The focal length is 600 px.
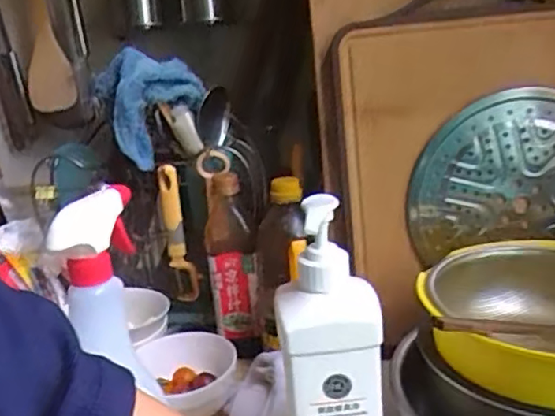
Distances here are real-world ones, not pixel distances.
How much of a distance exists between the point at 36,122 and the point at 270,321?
509 millimetres

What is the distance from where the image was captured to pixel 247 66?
3.043 ft

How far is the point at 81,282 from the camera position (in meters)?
0.457

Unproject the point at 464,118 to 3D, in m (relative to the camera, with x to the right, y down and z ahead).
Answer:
(0.205, -0.098, 0.660)

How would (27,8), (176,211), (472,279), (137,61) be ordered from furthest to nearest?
1. (27,8)
2. (176,211)
3. (137,61)
4. (472,279)

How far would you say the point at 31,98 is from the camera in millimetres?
930

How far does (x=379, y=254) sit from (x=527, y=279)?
16.8 centimetres

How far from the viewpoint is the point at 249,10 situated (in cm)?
90.7

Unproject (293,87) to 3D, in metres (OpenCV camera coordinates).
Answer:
(0.024, -0.177, 0.888)

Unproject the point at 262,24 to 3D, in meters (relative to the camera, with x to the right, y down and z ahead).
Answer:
(-0.021, -0.267, 0.877)

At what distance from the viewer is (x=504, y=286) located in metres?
0.618

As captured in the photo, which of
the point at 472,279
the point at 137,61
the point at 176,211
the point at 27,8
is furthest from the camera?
the point at 27,8

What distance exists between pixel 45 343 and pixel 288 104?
2.186ft

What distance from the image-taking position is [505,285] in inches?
24.32

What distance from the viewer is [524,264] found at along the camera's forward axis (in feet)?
2.037

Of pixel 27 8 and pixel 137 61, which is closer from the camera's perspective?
pixel 137 61

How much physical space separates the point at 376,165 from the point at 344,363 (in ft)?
0.912

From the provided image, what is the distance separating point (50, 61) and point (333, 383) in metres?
0.685

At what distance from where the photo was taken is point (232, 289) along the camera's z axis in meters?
0.770

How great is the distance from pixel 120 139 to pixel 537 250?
1.609ft

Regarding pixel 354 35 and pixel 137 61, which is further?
pixel 137 61

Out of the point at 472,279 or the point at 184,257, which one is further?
the point at 184,257

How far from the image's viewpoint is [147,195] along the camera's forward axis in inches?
31.82
